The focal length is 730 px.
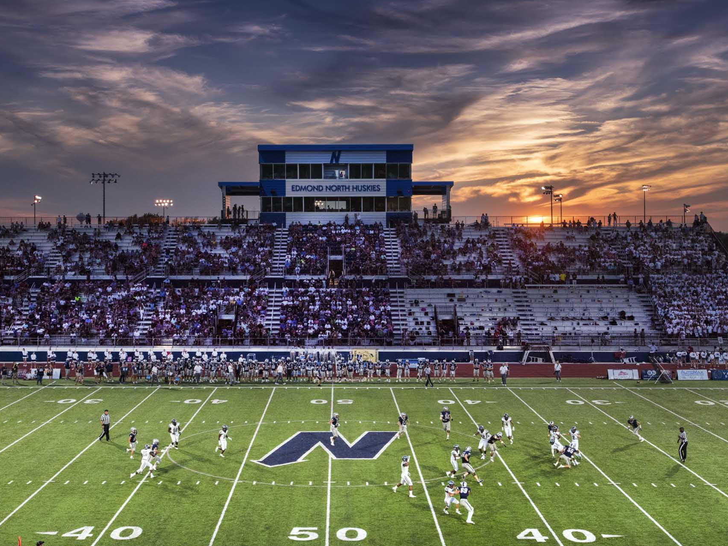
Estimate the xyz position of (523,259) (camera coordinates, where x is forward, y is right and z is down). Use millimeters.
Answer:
(58381, 12568, -1086)

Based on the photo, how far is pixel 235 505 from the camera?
2067 centimetres

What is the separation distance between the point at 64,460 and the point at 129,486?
4012mm

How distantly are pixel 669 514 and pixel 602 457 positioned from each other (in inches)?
218

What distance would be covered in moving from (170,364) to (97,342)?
25.9ft

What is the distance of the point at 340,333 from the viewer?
1856 inches

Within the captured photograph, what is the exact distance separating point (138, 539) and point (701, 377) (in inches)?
1347

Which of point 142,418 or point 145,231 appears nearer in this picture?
point 142,418

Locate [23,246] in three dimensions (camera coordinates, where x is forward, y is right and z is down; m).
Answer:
(57.97, -27.26, -2.14)

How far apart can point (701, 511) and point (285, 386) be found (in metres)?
22.8

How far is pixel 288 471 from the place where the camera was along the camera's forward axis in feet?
78.1

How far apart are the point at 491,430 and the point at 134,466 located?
1375cm

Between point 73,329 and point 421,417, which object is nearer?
point 421,417

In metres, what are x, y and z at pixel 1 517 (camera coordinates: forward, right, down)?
(19.53, -9.87, 6.64)

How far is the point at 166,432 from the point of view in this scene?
28.4m

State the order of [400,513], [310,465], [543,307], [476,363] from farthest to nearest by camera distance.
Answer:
[543,307]
[476,363]
[310,465]
[400,513]

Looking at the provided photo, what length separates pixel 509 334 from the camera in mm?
48020

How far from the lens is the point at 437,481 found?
2295 centimetres

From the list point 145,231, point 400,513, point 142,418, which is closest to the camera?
point 400,513

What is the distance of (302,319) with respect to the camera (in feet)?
160

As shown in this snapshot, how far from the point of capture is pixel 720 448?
88.4 feet

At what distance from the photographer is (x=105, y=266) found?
183 ft

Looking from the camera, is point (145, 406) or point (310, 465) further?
point (145, 406)
